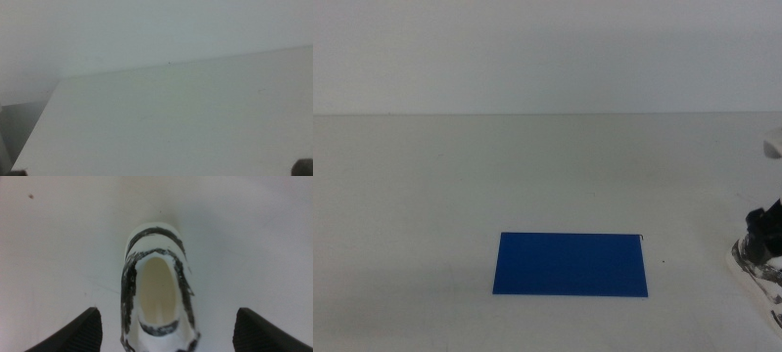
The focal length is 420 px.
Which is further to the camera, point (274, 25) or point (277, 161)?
point (274, 25)

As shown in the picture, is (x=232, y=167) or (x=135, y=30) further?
(x=135, y=30)

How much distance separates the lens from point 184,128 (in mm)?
479

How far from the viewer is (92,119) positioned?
1.776 feet

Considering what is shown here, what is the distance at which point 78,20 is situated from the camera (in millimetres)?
626

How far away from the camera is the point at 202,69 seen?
629 millimetres

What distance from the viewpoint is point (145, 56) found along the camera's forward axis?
2.128 feet

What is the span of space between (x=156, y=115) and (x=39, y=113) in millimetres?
267

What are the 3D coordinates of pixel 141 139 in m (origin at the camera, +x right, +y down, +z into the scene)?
(-0.016, 0.058, 0.476)

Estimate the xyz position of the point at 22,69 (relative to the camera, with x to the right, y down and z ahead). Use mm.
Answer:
(-211, -30, 668)

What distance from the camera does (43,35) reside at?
0.640 meters

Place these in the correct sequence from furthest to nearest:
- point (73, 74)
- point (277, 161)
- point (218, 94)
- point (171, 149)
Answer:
1. point (73, 74)
2. point (218, 94)
3. point (171, 149)
4. point (277, 161)

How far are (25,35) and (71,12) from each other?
0.082 meters

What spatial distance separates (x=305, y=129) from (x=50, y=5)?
0.393 meters

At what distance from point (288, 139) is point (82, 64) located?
0.350 metres

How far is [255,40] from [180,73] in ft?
0.400

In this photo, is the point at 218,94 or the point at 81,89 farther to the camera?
the point at 81,89

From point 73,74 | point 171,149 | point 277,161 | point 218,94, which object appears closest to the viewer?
point 277,161

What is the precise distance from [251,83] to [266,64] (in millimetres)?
64

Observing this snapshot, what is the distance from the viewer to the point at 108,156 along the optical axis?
0.454 m

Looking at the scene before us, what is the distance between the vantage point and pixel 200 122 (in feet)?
1.594

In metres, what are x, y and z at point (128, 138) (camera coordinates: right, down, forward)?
(-0.031, 0.057, 0.481)

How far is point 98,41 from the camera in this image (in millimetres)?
641
